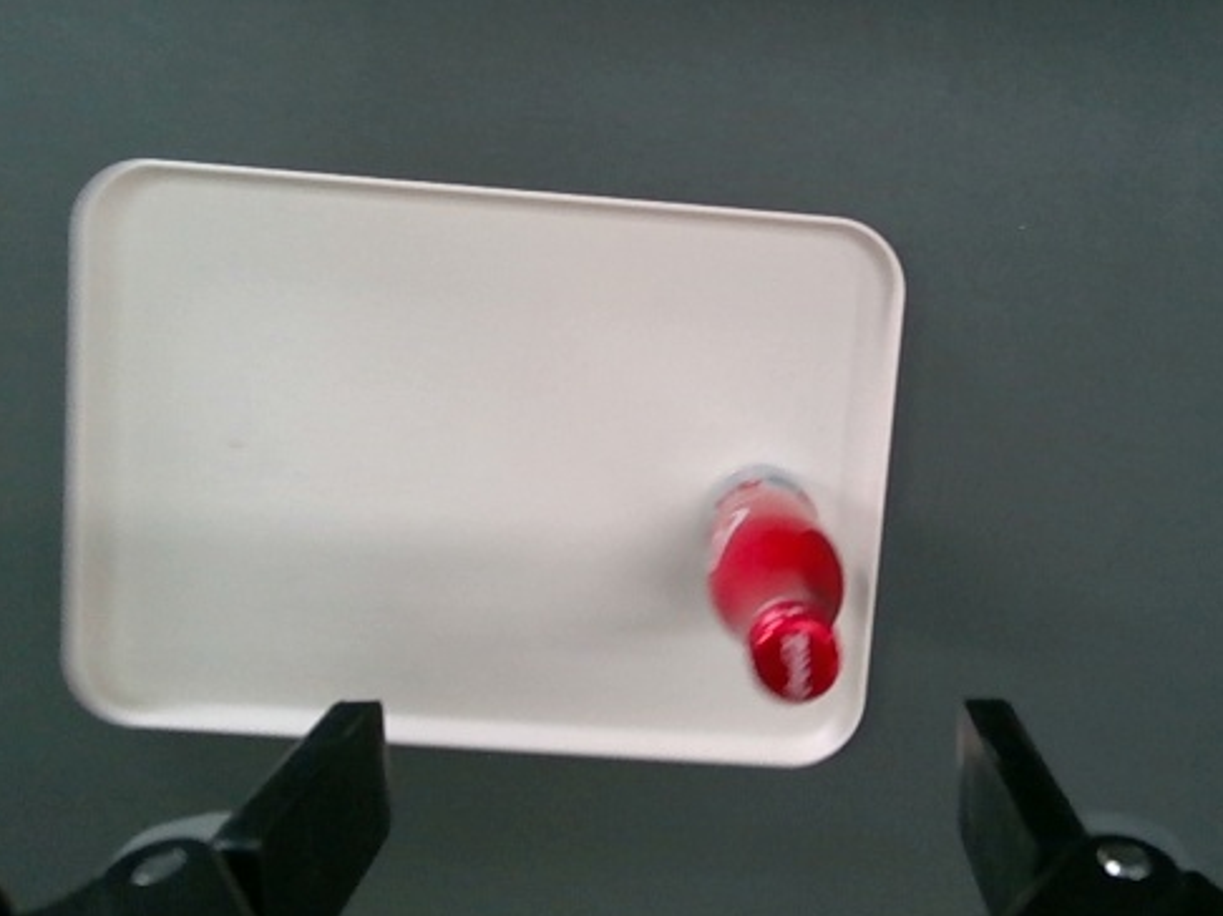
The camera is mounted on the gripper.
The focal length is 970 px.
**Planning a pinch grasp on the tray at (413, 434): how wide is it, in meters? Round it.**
About 0.27 m.

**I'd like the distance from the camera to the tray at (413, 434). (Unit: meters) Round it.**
About 0.45 m.

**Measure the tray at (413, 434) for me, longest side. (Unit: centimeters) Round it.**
About 38 cm.

